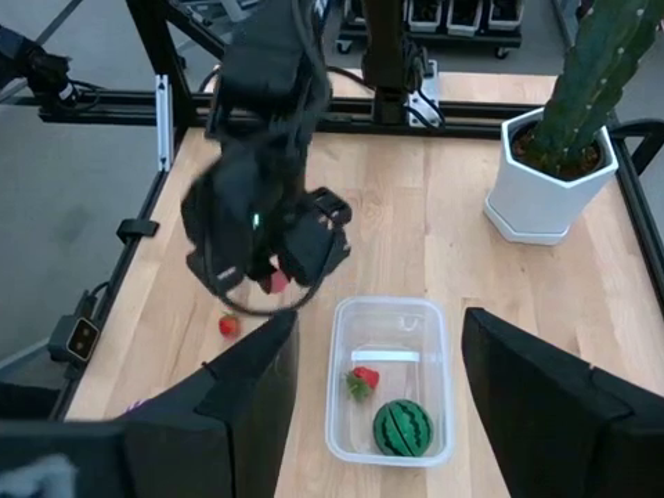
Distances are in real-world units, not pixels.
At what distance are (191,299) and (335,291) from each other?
0.195 metres

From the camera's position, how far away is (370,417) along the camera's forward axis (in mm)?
507

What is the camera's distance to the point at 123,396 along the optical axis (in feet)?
1.751

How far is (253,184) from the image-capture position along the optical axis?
0.336 m

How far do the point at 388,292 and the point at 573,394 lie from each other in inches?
21.13

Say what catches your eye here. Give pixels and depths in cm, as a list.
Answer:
- small red strawberry (365, 381): 50.7 cm

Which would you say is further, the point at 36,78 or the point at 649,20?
the point at 36,78

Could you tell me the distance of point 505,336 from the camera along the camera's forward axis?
3.42 inches

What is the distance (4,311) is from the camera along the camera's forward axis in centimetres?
155.1

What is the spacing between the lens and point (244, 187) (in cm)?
32.9

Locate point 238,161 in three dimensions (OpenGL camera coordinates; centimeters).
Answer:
(-6.9, 6.5, -33.2)

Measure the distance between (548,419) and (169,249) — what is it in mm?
646

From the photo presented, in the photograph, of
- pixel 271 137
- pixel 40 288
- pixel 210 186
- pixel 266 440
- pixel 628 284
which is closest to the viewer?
pixel 266 440

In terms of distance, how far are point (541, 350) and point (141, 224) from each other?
68.0 cm

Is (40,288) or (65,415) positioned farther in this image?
(40,288)

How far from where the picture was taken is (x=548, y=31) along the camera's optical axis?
94.86 inches

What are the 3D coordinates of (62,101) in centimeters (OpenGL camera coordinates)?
(-48.3, 26.5, -80.5)

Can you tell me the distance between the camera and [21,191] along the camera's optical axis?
1.878m
